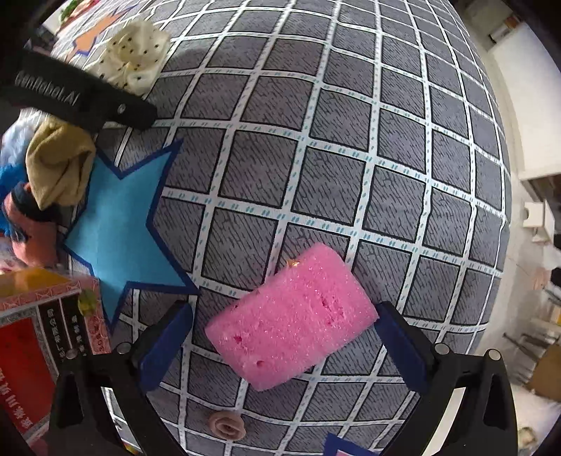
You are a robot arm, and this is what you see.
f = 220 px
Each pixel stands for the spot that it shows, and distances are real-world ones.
Q: Give me the direct distance from pixel (298, 64) to pixel (282, 280). Tell me briefly.
A: roughly 14.2cm
Q: From the viewpoint of this shot, is pixel (282, 280) under 8cm away?
A: no
Q: Depth of pixel (248, 284) from the viewer? Tell me briefly.
A: Depth: 11.7cm.
Q: Depth to pixel (317, 383), please. Tell me briefly.
A: Roughly 11.8cm.
